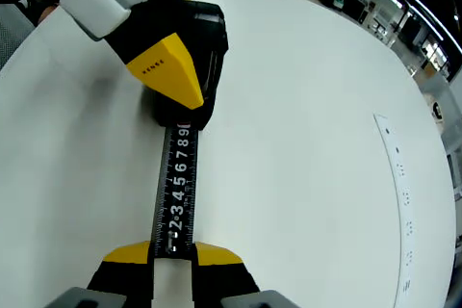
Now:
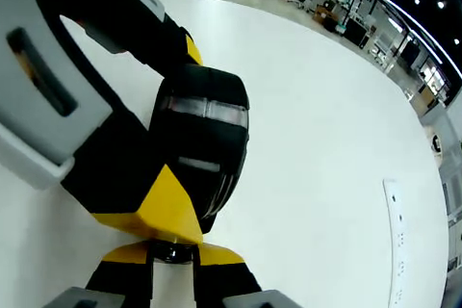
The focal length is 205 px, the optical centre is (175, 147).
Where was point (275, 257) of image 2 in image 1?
[276, 153]
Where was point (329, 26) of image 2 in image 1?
[327, 1]
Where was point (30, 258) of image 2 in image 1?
[59, 169]
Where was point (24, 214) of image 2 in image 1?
[55, 134]
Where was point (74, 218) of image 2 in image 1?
[102, 127]
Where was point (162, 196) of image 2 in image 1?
[178, 45]
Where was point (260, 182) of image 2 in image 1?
[254, 96]
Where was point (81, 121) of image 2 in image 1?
out of view
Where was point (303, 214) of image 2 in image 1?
[296, 123]
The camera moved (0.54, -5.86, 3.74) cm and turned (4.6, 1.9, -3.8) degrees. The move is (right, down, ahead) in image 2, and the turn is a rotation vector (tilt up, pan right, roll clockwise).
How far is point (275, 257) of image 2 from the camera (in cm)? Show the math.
In image 1: (276, 153)
Lens distortion: too large to triangulate
Depth ≈ 12.3 cm
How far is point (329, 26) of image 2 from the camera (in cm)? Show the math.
In image 1: (327, 1)
Lens distortion: too large to triangulate
Depth ≈ 262.9 cm
